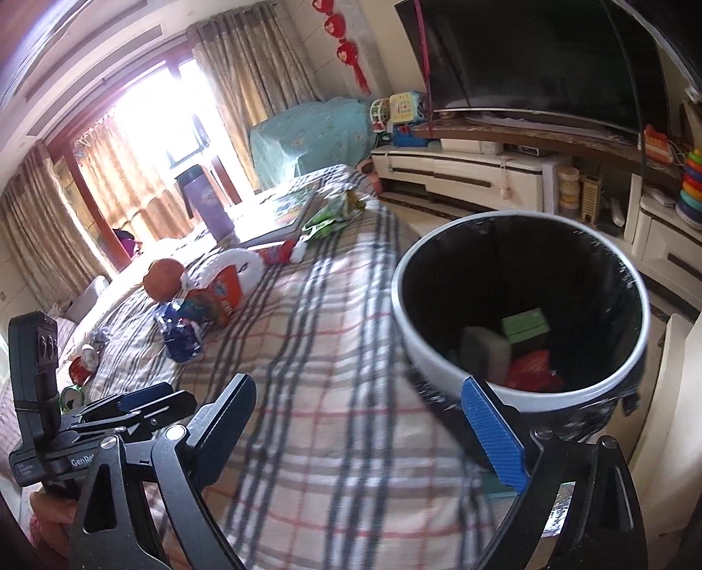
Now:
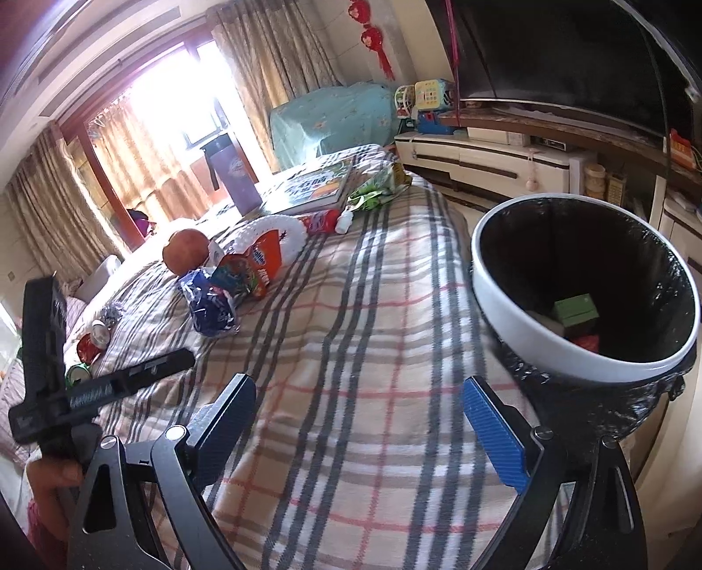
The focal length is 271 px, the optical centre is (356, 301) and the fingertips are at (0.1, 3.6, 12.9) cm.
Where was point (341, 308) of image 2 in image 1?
[286, 337]
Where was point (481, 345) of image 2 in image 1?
[395, 372]
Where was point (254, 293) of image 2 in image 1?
[218, 322]
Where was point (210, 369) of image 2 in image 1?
[182, 391]
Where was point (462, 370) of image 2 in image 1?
[375, 394]
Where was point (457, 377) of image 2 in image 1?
[371, 401]
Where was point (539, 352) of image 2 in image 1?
[442, 381]
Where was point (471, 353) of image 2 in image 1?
[384, 379]
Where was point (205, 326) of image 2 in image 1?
[175, 354]
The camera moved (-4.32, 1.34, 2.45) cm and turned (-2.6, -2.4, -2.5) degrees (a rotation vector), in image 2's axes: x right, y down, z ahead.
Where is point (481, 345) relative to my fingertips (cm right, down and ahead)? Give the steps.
Match in image 1: (395, 372)
Lens distortion: too large to triangulate
Depth ≈ 14.7 cm
Right of the camera ≈ 7.4 cm
Down from the camera ≈ 2.6 cm
Offset = (right, down, depth) - fingertips = (7.4, 2.6, 14.7) - (0.1, 3.6, 12.9) = (7.3, -1.0, 1.8) cm
Between the fingers? no
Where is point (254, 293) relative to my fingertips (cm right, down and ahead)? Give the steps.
Match in image 1: (218, 322)
Lens distortion: too large to triangulate
Depth ≈ 26.9 cm
Right of the camera ≈ -10.7 cm
Down from the camera ≈ -0.8 cm
Offset = (right, down, depth) - fingertips = (-10.7, -0.8, 26.9) - (0.1, 3.6, 12.9) = (-10.8, -4.4, 14.0) cm
Between the fingers? no
